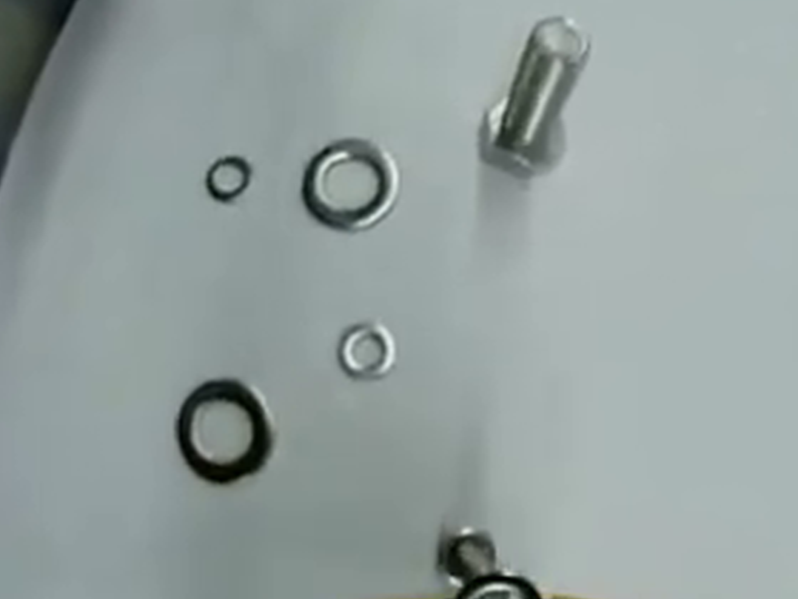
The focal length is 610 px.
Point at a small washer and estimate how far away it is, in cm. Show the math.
Location: (346, 152)
Edge pixels: (303, 183), (397, 183)
Apparent span = 397 − 303 = 94 px
Physical span ≈ 3.5 cm
Depth = focal length × physical span ÷ apparent span = 610 × 3.5 ÷ 94 = 22.7 cm
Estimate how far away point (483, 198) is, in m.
0.22
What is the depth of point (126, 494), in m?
0.18
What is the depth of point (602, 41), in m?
0.24
